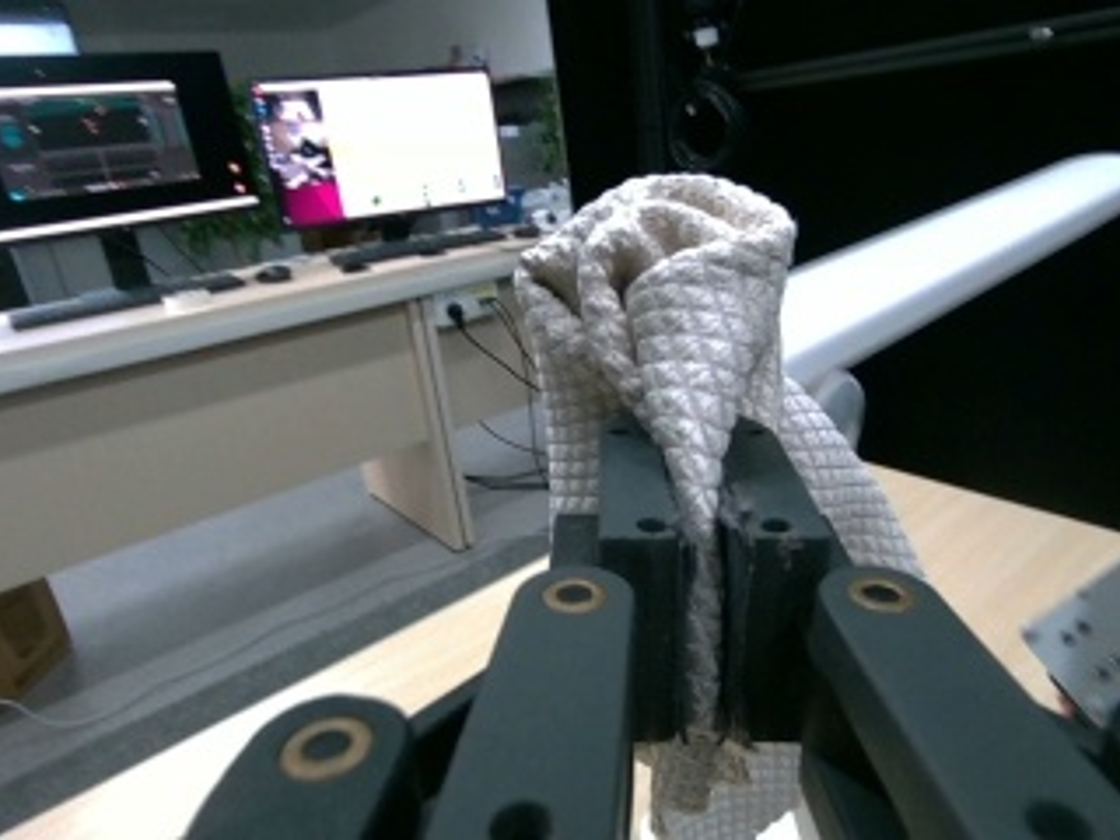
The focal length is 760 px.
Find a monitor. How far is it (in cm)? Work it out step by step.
Pixel: (379, 141)
Endpoints: (265, 157), (495, 130)
Apparent size = sqrt((495 - 265)**2 + (157 - 130)**2) = 232 px
Physical size ~ 58.6 cm
Distance = focal length * physical size / apparent size = 760 * 58.6 / 232 = 192.0 cm
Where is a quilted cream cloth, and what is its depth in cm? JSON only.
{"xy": [663, 344], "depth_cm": 9.7}
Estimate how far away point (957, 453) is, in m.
1.38
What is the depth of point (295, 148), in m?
1.85
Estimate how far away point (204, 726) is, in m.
1.46
